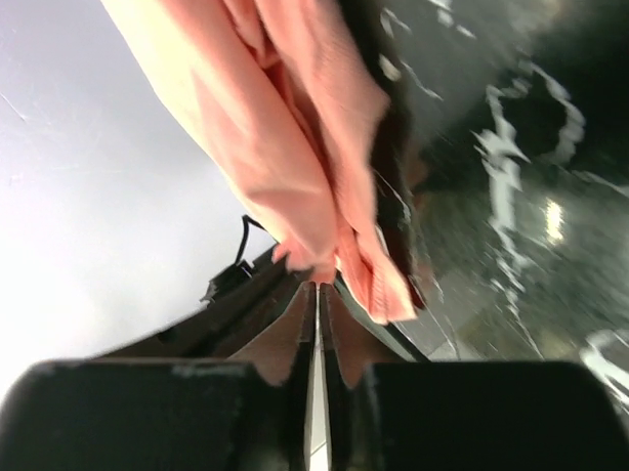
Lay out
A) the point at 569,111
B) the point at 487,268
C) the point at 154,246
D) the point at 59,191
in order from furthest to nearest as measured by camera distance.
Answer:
the point at 154,246, the point at 59,191, the point at 487,268, the point at 569,111

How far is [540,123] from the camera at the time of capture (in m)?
0.07

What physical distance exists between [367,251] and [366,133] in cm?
10.7

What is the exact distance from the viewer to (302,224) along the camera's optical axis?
18.5cm

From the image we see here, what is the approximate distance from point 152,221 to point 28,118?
0.836 feet

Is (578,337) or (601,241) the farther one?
(578,337)

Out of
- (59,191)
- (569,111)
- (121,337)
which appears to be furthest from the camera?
(121,337)

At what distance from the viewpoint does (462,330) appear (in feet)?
0.63

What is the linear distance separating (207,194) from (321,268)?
626 millimetres

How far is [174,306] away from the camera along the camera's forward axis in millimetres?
882

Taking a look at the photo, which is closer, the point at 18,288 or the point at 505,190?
the point at 505,190

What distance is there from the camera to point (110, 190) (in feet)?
2.30

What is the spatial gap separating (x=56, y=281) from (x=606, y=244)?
84.1 centimetres

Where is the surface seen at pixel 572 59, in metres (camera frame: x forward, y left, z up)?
(0.060, -0.039, 0.027)

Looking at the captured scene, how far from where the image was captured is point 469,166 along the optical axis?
0.331ft

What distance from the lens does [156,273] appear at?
0.82 metres

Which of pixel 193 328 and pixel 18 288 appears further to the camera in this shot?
pixel 18 288

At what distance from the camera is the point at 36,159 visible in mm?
624

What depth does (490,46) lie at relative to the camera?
7.1 centimetres

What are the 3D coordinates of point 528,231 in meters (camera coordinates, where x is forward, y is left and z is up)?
(0.097, -0.053, 0.001)

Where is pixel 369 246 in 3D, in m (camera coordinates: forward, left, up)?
(0.210, -0.029, -0.006)

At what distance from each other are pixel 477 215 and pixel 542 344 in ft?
0.17

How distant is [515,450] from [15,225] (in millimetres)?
800
